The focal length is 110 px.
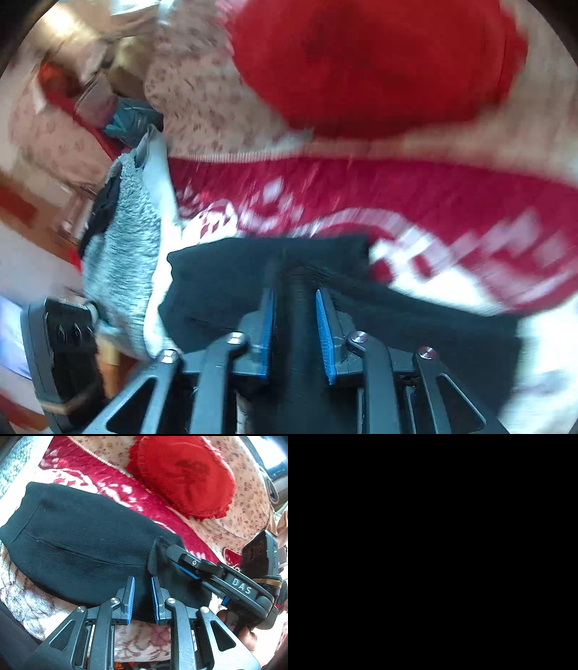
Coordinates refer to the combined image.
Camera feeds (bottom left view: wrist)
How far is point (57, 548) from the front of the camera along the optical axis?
0.096 meters

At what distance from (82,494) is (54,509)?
0.047 m

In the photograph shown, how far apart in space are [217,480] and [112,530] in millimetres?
352

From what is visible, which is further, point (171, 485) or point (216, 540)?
point (216, 540)

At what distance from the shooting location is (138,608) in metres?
0.130

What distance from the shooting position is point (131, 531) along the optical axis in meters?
0.153

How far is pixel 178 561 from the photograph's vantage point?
0.142 meters

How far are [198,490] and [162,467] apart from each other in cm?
12.9

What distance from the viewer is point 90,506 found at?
130mm

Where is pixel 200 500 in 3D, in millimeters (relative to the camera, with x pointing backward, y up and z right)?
(-301, 177, 193)

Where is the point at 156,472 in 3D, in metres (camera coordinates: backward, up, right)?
(-0.256, 0.235, 0.038)

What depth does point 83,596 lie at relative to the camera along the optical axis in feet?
0.344

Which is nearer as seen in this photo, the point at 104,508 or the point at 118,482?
the point at 104,508

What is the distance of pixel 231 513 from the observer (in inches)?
16.16

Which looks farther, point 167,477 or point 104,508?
point 167,477

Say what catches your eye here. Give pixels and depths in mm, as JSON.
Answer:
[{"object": "red cushion", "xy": [181, 475], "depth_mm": 245}, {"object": "black pants", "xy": [81, 544], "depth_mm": 114}]

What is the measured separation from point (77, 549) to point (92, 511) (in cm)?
5.6

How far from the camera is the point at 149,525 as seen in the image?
0.176m
